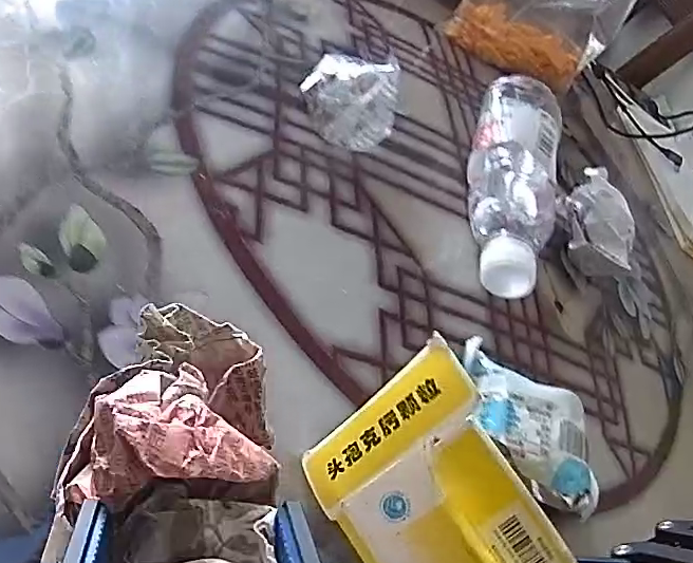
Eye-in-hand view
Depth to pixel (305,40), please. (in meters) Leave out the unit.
0.421

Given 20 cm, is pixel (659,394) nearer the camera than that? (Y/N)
N

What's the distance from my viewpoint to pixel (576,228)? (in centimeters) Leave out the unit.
43.1

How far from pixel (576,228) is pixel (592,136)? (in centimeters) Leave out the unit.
23.7

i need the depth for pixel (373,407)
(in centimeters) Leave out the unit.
23.0

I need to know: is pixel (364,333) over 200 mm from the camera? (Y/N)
Y

